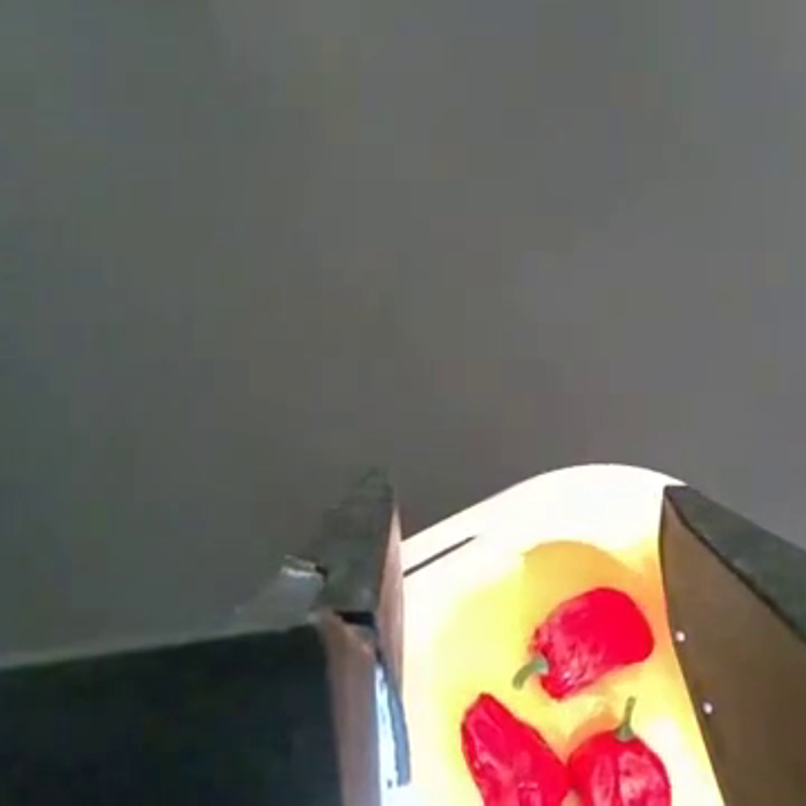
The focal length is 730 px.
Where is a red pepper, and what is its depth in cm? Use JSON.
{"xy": [594, 639], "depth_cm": 20.6}
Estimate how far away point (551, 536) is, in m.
0.20
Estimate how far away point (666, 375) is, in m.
0.26
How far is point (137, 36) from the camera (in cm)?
29.2
